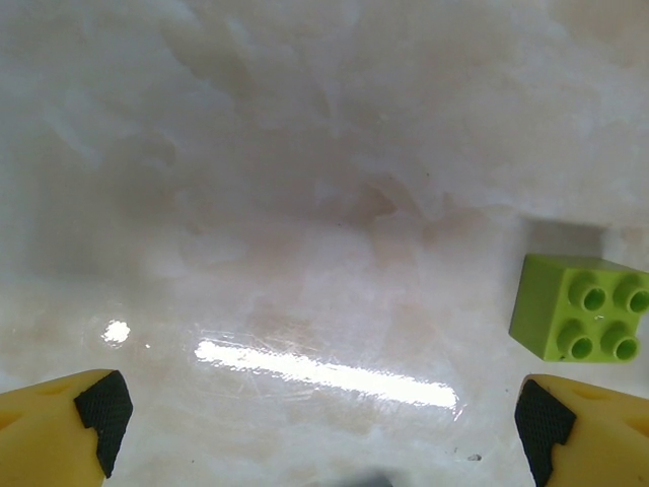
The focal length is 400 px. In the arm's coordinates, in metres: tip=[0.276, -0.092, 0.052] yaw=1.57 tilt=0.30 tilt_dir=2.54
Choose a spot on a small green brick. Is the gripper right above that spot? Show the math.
Small green brick: at (578, 309)
Spot straight below the gripper: (299, 324)
Offset right in the picture ≈ 0.085 m
Offset up in the picture ≈ 0.008 m
Picture right, in the arm's axes = (cos(yaw), sin(yaw)) = (cos(1.57), sin(1.57)) = (0.001, 1.000)
Picture up, in the arm's axes = (-sin(yaw), cos(yaw)) = (-1.000, 0.001)
Move = offset right × picture right + offset up × picture up = 0.085 × (0.001, 1.000) + 0.008 × (-1.000, 0.001) = (-0.008, 0.085) m
Goal = tip + move = (0.276, -0.092) + (-0.008, 0.085) = (0.268, -0.007) m
Length of the move = √((-0.008)² + 0.085²) = 0.085 m
Lined up (within 0.02 m)? 0.085 ≥ 0.02, so no
